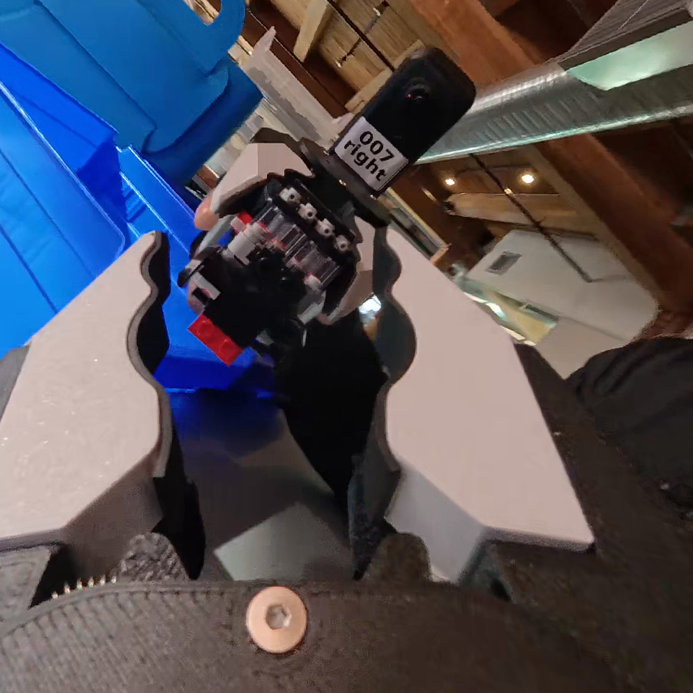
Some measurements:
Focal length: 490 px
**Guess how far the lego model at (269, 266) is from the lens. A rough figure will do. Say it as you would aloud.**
Fifteen centimetres.

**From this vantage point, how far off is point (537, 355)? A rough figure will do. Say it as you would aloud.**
Ten centimetres.

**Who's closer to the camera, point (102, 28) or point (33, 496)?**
Point (33, 496).

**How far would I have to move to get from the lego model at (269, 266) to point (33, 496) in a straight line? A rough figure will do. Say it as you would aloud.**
Ten centimetres.

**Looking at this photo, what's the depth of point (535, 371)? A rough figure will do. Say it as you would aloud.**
Nine centimetres.

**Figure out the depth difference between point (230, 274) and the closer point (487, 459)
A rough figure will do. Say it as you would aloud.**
Seven centimetres.

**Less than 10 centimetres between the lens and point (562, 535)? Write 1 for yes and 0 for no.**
1

